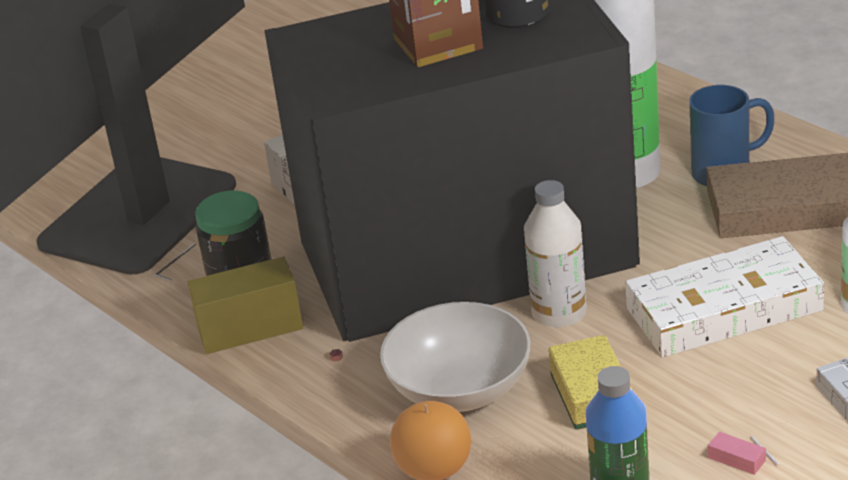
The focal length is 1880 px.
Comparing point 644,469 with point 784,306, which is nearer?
point 644,469

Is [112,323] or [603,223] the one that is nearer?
[603,223]

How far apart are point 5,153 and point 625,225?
0.688 m

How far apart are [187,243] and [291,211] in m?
0.132

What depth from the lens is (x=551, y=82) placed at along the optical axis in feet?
6.413

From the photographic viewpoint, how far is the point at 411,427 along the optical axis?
182.8cm

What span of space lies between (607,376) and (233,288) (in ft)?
1.613

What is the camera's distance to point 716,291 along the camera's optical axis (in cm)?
200.4

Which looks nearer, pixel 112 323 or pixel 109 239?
pixel 109 239

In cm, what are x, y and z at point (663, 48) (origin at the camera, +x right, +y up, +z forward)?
(51.8, 41.4, 407.1)

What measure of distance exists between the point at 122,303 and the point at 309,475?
963 mm

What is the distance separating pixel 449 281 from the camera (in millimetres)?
2056

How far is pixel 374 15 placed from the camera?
2.068 m

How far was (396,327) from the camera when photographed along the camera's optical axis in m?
1.989

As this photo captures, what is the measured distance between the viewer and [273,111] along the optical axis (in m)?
2.485

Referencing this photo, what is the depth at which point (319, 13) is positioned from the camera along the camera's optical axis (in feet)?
8.850

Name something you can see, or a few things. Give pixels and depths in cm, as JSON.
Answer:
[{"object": "box", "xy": [724, 296], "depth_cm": 199.5}, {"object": "bottle", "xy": [554, 259], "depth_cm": 199.2}]

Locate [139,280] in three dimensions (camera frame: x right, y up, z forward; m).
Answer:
(-0.333, -0.047, 2.200)
